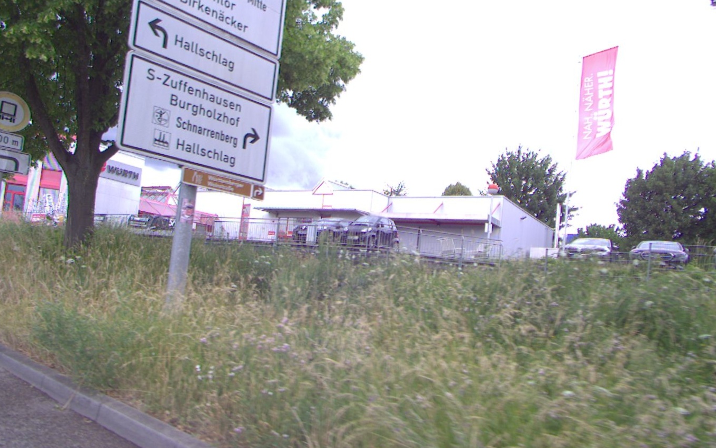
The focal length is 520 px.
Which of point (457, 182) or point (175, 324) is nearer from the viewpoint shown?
point (175, 324)

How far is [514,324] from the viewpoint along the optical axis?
6.11m

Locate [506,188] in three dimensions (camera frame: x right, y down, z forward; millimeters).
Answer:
(16659, -3790, 58381)

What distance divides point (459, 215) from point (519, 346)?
34.4 meters

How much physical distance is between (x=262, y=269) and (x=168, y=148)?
3.24m

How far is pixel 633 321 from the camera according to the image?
5874mm

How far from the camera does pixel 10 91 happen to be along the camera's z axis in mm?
10106

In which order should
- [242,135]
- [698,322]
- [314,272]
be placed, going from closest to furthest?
[698,322] → [242,135] → [314,272]

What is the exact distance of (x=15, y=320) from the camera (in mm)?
5766

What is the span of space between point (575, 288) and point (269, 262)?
16.6 ft

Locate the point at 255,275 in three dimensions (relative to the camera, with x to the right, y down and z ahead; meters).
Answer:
(-1.76, 0.86, 8.94)

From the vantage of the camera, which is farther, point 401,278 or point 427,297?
point 401,278

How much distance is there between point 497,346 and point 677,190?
52074 mm

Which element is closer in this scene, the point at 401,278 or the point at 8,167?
the point at 401,278

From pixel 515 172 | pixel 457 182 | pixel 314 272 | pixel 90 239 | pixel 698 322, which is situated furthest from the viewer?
pixel 457 182

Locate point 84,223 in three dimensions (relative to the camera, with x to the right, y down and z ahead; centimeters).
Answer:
(-540, 0, 1041)

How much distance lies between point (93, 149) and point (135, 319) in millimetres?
6565

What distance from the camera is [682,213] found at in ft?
158

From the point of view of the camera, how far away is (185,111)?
6.52 metres

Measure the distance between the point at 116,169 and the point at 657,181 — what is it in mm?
48637

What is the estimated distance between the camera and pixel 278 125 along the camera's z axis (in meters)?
7.16

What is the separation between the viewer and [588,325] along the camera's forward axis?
5702 mm

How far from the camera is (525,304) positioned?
21.0ft
